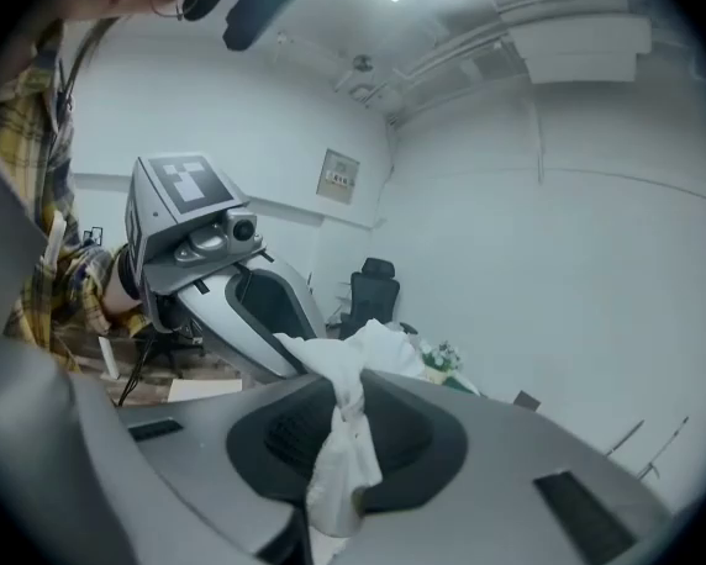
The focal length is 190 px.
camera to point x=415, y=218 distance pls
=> 5.9 ft
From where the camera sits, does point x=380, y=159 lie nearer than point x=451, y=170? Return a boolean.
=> false
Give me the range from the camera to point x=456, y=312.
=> 4.6 ft
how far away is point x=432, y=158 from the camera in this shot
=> 5.3 ft
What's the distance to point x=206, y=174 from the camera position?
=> 0.4 ft
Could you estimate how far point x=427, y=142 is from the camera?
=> 5.4 ft
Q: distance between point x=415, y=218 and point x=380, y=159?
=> 3.3 ft
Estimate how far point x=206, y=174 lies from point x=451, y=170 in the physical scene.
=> 6.4 ft
